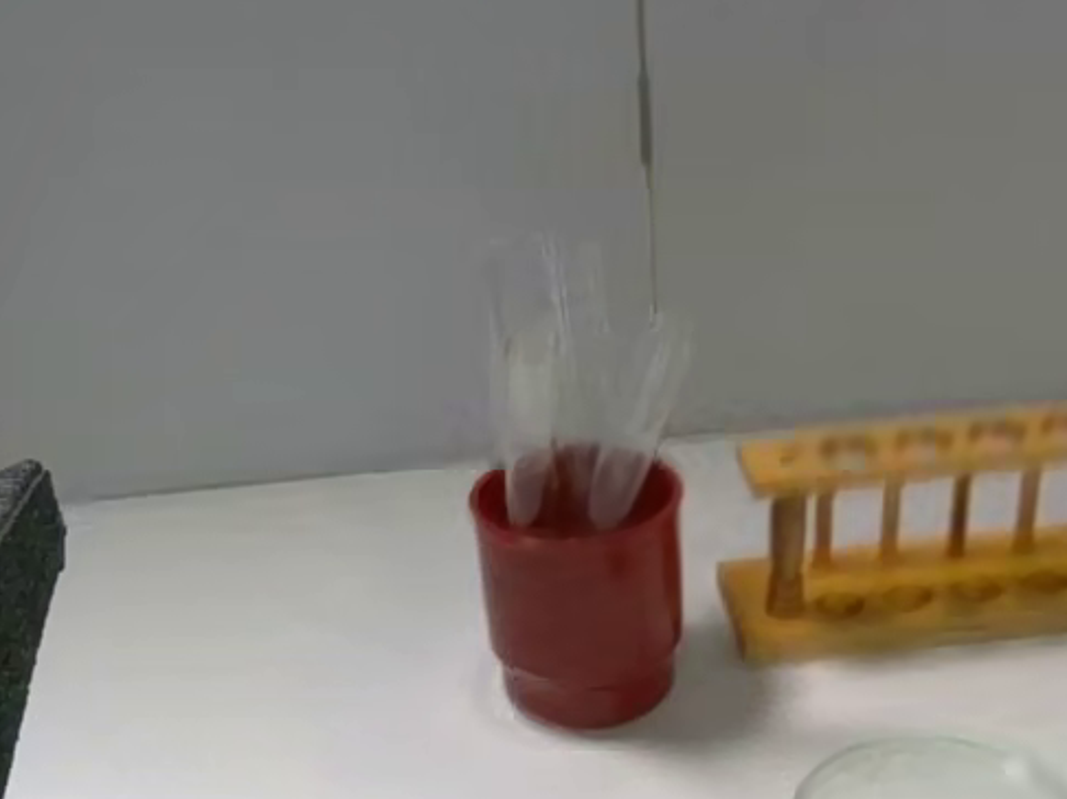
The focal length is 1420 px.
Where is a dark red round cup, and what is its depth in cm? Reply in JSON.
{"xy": [576, 582], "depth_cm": 51.7}
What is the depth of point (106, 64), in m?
0.67
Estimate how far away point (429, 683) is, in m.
0.58
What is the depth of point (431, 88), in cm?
67.6
